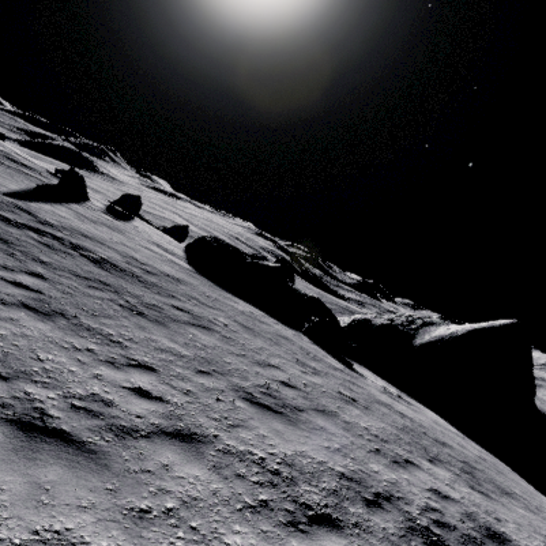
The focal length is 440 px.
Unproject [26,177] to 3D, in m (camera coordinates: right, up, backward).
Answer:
(-11.52, 4.18, -22.79)

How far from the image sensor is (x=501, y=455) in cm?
1680

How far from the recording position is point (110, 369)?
23.5ft

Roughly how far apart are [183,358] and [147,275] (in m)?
6.47

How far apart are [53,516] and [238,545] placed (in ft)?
5.88

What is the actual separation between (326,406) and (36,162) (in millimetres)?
30393

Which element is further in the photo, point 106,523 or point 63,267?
point 63,267

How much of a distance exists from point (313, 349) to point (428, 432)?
529cm

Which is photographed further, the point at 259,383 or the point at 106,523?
the point at 259,383

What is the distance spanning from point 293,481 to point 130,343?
14.2 feet

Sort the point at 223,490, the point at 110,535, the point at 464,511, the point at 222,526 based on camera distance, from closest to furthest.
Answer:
1. the point at 110,535
2. the point at 222,526
3. the point at 223,490
4. the point at 464,511

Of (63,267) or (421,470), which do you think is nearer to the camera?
(421,470)

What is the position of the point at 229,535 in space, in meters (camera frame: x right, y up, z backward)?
(-0.47, -2.84, -4.37)

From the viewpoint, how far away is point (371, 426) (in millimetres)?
9792

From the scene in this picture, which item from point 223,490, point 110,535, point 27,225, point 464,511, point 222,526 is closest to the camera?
point 110,535

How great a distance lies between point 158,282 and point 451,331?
628 inches

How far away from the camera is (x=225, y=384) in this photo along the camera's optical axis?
28.1ft

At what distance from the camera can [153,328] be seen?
9999 mm

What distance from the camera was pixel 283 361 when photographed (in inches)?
477

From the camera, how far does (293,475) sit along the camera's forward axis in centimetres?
612

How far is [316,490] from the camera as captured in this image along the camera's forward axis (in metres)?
5.98

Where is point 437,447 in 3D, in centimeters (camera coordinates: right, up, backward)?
(455, -485, -1105)

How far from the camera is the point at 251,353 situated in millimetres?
11336
